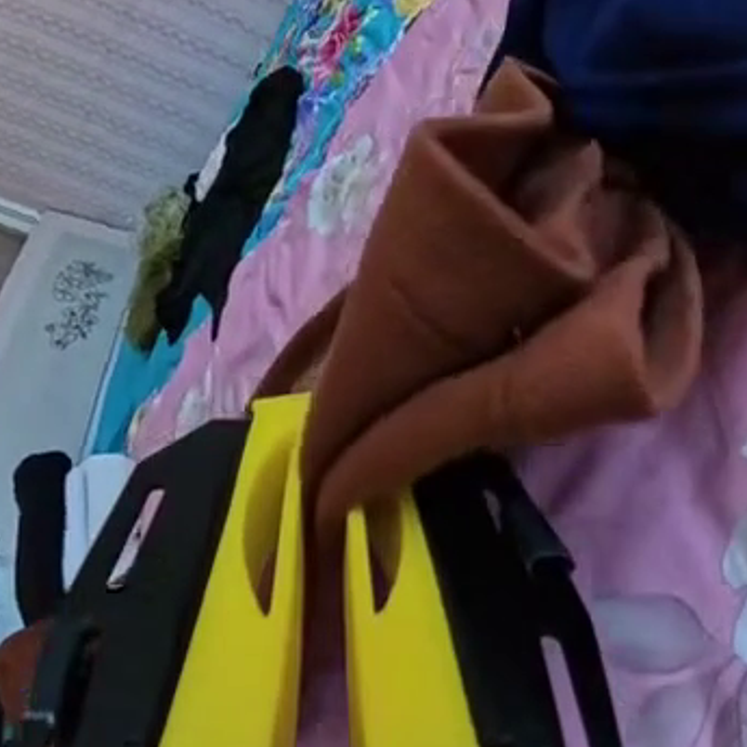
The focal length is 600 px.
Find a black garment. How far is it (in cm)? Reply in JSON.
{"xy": [260, 141], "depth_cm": 91.3}
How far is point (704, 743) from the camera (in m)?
0.141
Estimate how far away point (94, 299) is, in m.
1.848
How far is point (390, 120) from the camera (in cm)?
50.6
